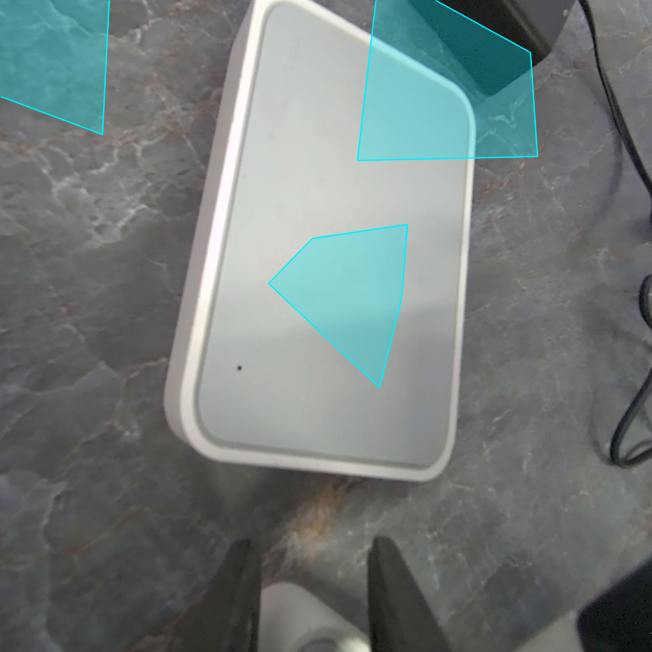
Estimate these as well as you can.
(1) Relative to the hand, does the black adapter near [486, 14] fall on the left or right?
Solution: right
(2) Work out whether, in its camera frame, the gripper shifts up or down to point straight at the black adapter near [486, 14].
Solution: up
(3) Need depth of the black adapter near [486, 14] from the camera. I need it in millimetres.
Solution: 145 mm
